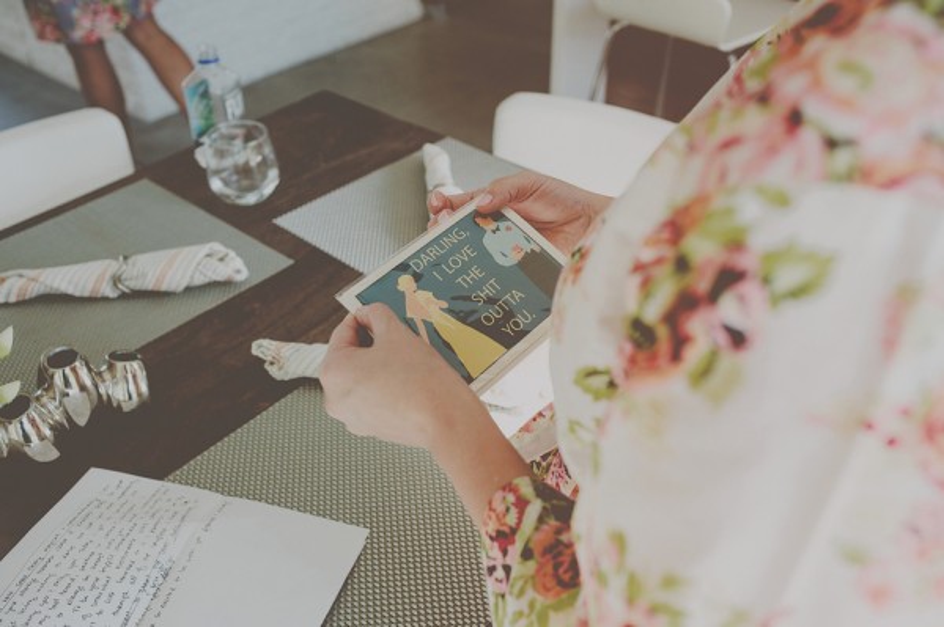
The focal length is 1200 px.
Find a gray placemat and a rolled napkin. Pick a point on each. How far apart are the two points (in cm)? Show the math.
Gray placemat: at (386, 208), depth: about 150.7 cm
Rolled napkin: at (439, 178), depth: about 149.9 cm
Difference in the image plane: about 7.7 cm
Depth difference = 150.7 - 149.9 = 0.8 cm
Straight-line distance = sqrt(difference in the image plane^2 + depth difference^2) = sqrt(7.7^2 + 0.8^2) = 7.7 cm
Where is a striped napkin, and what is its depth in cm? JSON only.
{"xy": [290, 359], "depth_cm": 124.4}
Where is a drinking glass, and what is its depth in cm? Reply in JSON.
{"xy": [239, 162], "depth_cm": 150.6}
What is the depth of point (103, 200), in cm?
151.8
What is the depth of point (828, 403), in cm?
79.2
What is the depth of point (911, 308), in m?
0.776
